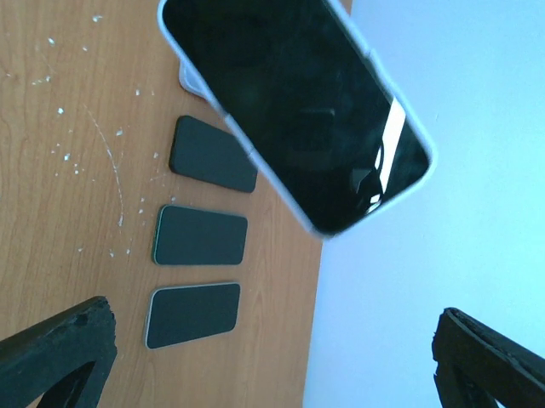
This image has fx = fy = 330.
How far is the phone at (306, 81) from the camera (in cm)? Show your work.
True span ≈ 7.7 cm
Edge pixels: (234, 133), (364, 40)
Span in the image = √((364 - 234)² + (133 - 40)²) = 160 px
Depth = focal length · true span / span in the image = 330 · 7.7 / 160 = 15.9 cm
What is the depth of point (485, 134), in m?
0.546
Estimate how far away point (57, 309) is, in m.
0.304
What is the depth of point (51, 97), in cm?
28.7
